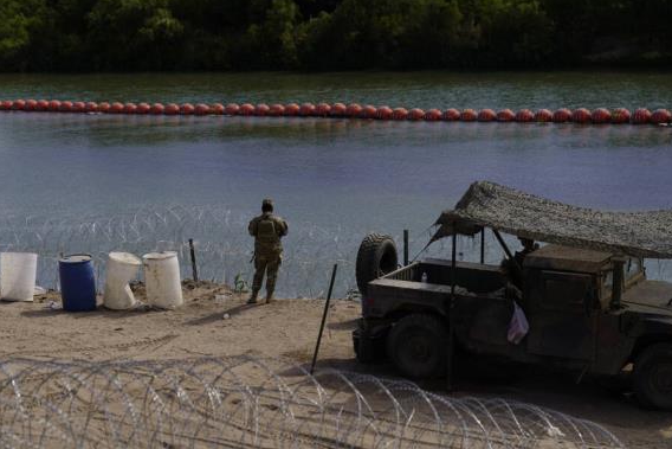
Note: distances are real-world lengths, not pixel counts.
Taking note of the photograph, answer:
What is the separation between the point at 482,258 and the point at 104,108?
3907cm

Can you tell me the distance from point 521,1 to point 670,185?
4886 cm

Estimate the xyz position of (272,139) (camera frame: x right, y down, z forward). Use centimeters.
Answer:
(-235, -317, 4264)

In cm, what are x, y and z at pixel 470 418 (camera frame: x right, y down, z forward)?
(147, 213, 1264)

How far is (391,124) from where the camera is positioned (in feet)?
149

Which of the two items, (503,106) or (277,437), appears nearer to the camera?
(277,437)

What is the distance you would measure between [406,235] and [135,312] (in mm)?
4449

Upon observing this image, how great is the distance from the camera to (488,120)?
45.3 metres

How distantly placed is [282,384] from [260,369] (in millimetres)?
3805

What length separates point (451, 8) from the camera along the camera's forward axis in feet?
253

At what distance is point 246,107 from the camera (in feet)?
164

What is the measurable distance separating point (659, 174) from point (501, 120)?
13.0 meters

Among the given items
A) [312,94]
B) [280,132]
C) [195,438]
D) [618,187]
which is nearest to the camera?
[195,438]

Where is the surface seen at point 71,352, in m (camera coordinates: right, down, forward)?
(-3.56, 1.72, 15.41)

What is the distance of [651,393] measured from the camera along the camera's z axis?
12824 millimetres

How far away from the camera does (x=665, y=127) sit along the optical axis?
41.9m

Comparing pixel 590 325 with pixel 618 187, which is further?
pixel 618 187

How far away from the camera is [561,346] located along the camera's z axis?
13.0 m

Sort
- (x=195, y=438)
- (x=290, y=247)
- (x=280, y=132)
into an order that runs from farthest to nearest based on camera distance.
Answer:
(x=280, y=132)
(x=290, y=247)
(x=195, y=438)

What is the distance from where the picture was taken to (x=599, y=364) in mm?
12924

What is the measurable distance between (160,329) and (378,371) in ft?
12.9

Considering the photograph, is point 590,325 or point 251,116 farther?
point 251,116

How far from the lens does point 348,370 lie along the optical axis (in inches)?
577
